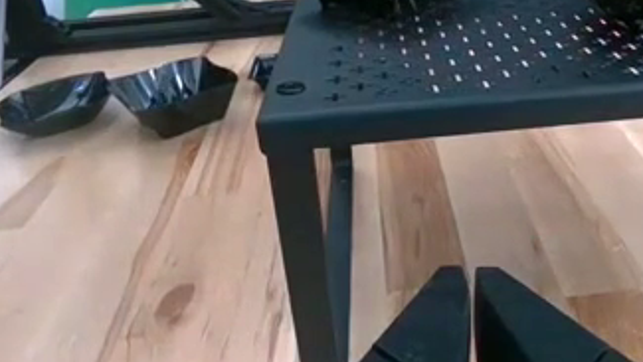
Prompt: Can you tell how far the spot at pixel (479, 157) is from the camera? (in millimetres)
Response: 440

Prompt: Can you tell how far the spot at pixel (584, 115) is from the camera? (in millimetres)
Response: 191

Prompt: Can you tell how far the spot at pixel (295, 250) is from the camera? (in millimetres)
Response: 228

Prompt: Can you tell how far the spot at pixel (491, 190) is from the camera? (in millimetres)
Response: 402

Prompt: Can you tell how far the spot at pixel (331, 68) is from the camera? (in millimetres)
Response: 231

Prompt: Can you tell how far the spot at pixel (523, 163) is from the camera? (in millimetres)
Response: 426

